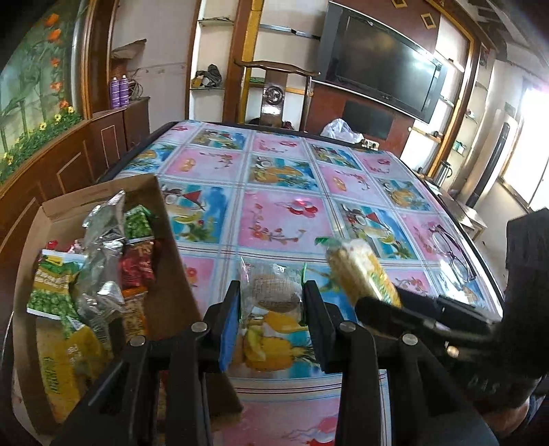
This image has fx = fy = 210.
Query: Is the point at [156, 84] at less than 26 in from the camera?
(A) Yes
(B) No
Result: (B) No
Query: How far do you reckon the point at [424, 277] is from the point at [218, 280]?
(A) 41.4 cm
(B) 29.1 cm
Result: (B) 29.1 cm
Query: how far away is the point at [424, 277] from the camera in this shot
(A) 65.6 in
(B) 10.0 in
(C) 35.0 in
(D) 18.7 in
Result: (B) 10.0 in
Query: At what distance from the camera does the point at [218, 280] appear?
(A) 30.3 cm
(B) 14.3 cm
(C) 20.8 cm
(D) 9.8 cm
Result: (C) 20.8 cm
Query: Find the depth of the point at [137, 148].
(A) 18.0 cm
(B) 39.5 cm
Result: (B) 39.5 cm
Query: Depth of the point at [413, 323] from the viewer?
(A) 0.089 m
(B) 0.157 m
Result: (A) 0.089 m
